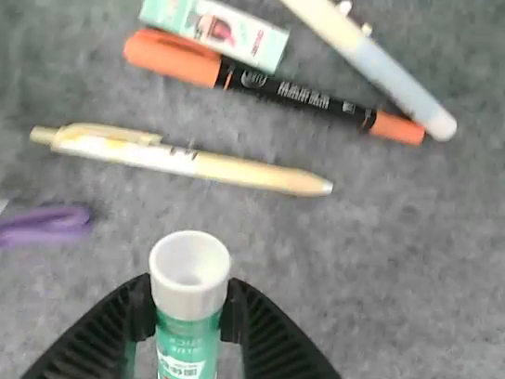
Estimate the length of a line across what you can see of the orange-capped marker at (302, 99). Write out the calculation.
Actual size ≈ 14.6 cm
Endpoints: (126, 40), (421, 139)
Apparent size = √((421 − 126)² + (139 − 40)²) = 311 px
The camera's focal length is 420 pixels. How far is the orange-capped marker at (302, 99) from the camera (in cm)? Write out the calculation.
Distance = focal length × actual size / apparent size = 420 × 14.6 / 311 = 19.7 cm
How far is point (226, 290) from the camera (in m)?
0.120
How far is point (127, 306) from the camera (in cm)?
11.4
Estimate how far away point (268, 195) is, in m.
0.218
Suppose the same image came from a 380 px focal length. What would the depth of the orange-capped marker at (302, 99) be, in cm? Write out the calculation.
Distance = focal length × actual size / apparent size = 380 × 14.6 / 311 = 17.8 cm
